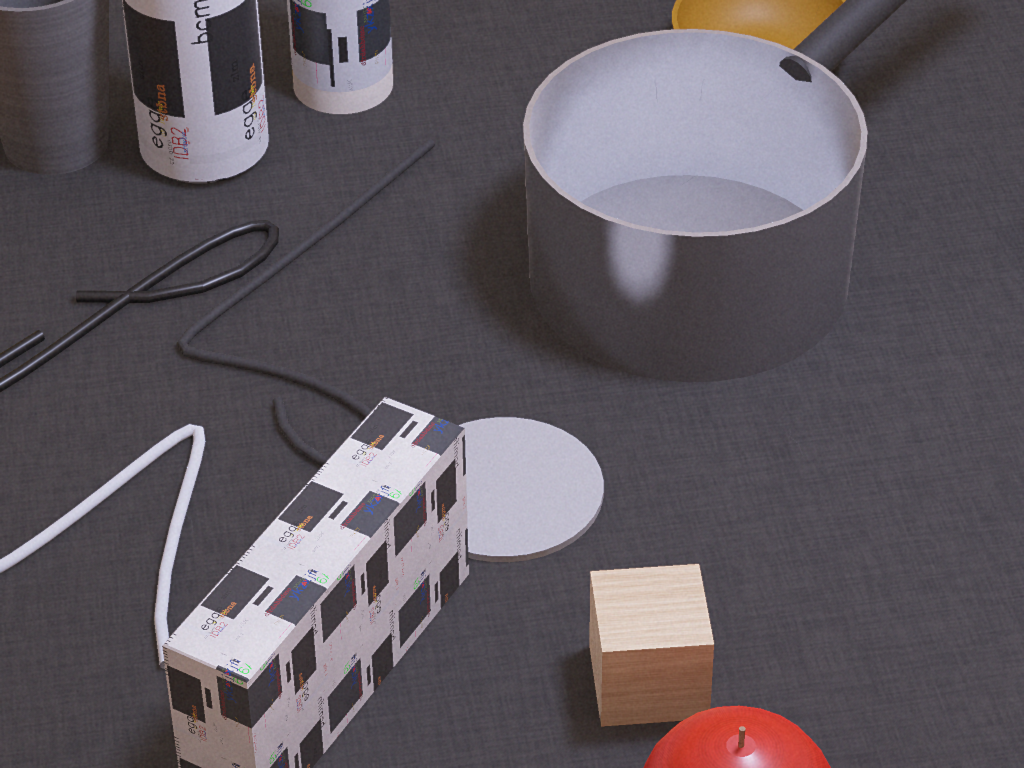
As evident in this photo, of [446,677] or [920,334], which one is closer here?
[446,677]

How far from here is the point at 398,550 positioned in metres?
1.224

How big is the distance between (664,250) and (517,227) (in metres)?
0.165

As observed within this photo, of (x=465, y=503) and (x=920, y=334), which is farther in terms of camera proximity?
(x=920, y=334)

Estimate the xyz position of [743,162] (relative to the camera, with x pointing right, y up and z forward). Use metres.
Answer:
(0.123, 0.118, 1.507)

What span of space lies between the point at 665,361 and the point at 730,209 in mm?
137

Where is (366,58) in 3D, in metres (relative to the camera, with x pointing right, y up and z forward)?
(-0.080, 0.178, 1.551)

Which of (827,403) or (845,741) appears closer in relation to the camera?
(845,741)

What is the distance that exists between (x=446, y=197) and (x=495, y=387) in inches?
6.07

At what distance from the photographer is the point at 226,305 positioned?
1.443 metres

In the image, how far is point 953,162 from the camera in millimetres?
1533

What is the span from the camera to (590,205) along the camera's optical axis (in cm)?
150.2

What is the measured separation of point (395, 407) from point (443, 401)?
0.143 metres

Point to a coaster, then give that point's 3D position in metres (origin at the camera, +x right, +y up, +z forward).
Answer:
[527,489], at (0.007, -0.050, 1.342)

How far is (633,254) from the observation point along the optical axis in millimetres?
1354

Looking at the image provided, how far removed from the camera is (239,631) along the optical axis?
1.153 meters

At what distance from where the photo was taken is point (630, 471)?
1356 millimetres

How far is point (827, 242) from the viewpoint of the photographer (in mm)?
1377
